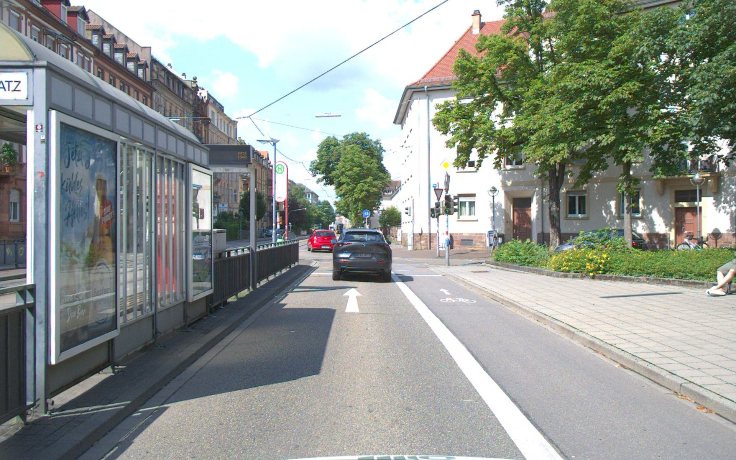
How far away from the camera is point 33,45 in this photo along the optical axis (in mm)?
5071

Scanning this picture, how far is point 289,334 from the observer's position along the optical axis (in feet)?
29.3

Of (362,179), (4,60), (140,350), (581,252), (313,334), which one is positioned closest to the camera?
(4,60)

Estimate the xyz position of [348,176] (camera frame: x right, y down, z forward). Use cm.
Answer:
(-287, -534, 6907)

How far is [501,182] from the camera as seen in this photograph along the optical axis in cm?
3903

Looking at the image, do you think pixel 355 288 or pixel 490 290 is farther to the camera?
pixel 355 288

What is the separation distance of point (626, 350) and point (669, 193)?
97.1 ft

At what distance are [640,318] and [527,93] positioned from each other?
21.2 m

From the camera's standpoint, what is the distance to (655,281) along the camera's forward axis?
14730 millimetres

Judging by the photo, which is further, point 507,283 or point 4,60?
point 507,283

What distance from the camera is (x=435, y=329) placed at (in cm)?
953

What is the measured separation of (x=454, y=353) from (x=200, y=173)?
4377 millimetres

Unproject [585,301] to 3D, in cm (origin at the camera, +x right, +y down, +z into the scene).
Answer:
(418, 141, 1223)

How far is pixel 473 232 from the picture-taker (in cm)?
3979

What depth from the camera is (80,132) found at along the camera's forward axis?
5.16 meters

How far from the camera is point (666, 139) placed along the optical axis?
19769 millimetres

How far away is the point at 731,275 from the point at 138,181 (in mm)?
10838

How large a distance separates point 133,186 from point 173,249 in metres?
1.67

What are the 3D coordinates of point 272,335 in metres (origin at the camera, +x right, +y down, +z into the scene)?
(-1.43, 1.48, 8.76)

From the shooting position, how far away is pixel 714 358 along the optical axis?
6.97m

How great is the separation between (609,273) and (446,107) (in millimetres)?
19170

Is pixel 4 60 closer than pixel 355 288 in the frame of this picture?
Yes

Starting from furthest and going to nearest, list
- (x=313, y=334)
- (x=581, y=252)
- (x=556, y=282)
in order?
1. (x=581, y=252)
2. (x=556, y=282)
3. (x=313, y=334)
